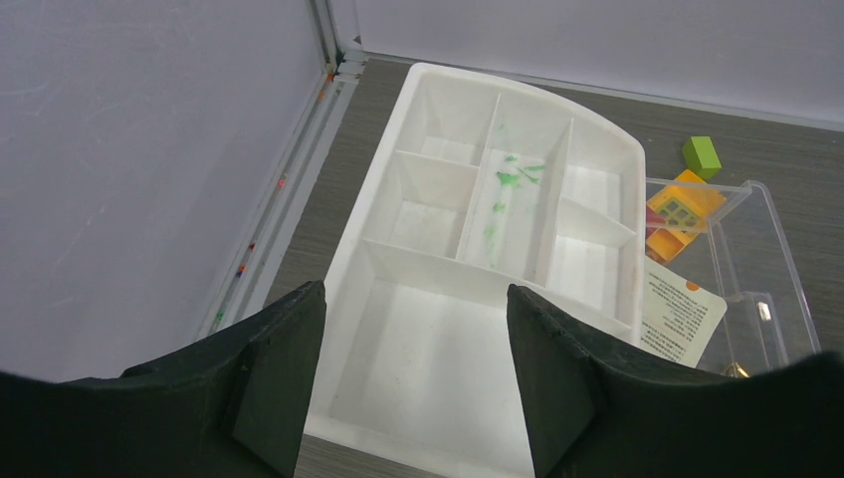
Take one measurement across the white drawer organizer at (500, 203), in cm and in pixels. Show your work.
True size ≈ 17.5 cm
Edges: (343, 236), (638, 327)
Apparent size = √((638 - 343)² + (327 - 236)²) = 309 px
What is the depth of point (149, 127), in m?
0.385
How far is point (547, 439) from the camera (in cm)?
10.1
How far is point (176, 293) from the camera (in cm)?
46.7
